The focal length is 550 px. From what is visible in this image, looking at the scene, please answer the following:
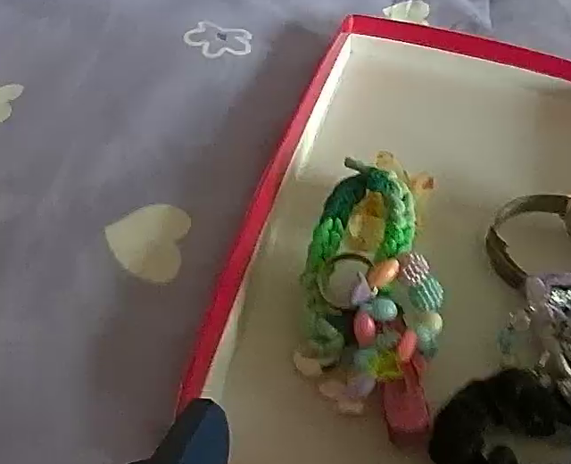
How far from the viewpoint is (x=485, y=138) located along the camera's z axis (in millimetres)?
294

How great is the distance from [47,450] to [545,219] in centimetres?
24.3

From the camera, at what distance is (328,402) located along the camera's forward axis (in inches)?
7.54

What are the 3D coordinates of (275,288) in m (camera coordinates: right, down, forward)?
(-0.004, 0.023, 0.226)

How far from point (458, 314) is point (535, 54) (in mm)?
201

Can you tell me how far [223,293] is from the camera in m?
0.198

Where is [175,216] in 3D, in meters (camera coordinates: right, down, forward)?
(-0.049, -0.007, 0.240)

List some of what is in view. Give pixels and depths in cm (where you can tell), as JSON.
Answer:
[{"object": "gold-toned watch", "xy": [556, 230], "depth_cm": 24.8}, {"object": "black scrunchie", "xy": [517, 454], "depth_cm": 17.1}, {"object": "green braided bracelet", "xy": [360, 220]}, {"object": "red tray", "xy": [285, 177], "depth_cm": 25.5}]

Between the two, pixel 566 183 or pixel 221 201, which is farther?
pixel 566 183

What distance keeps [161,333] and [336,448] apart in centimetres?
7.7

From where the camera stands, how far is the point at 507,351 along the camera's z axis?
0.642ft

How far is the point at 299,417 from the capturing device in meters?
0.188

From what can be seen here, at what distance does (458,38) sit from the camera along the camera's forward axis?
1.076 ft

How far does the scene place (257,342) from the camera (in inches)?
8.25

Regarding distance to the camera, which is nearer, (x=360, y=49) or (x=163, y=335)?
(x=163, y=335)

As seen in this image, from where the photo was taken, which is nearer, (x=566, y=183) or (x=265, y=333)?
(x=265, y=333)

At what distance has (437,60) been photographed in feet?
1.102

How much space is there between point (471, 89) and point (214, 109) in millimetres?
159
